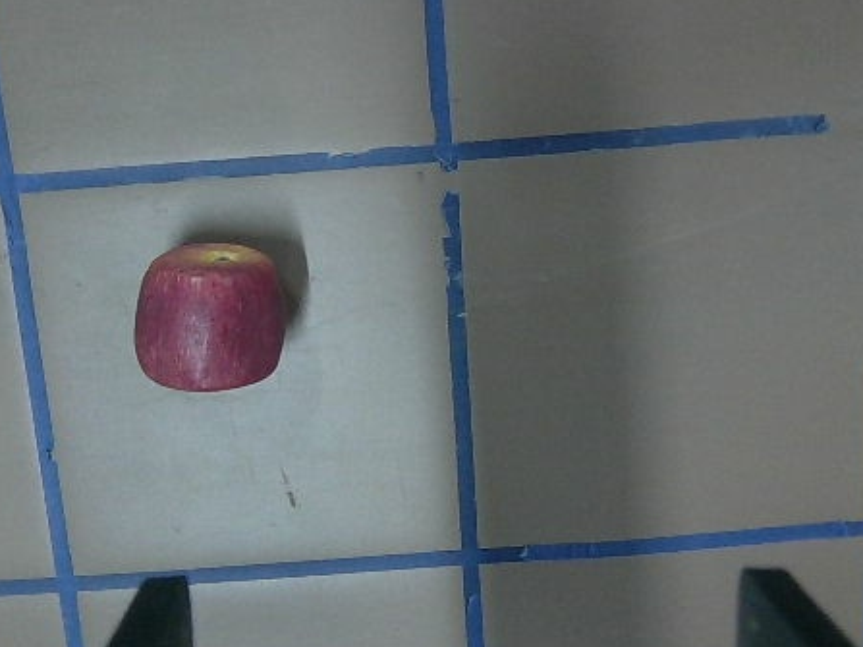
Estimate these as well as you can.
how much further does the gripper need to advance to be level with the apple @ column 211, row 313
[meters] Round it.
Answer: About 0.28 meters.
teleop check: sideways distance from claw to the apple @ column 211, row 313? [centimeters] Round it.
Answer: For the apple @ column 211, row 313: 10 centimeters to the left.
